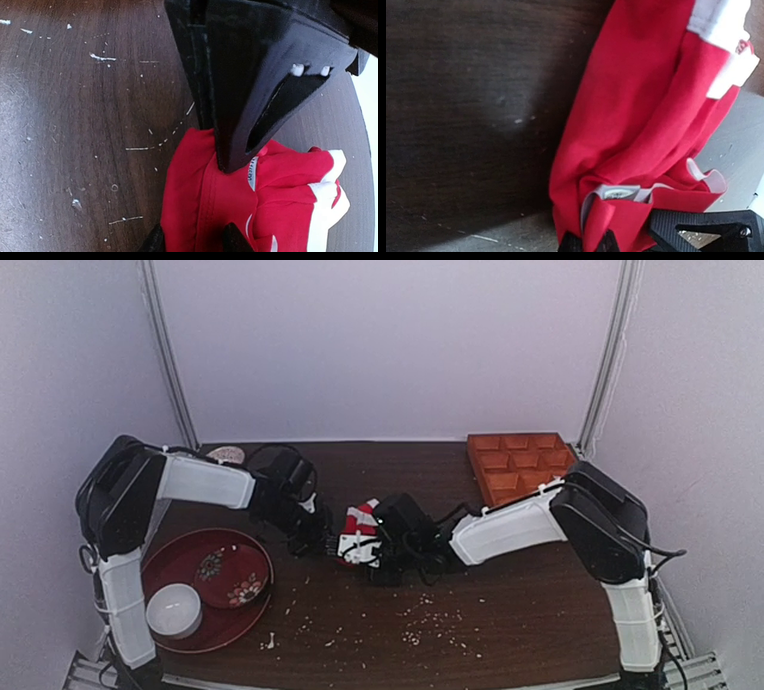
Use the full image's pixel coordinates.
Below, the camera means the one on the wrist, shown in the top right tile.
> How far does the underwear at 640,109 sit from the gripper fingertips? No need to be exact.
6 cm
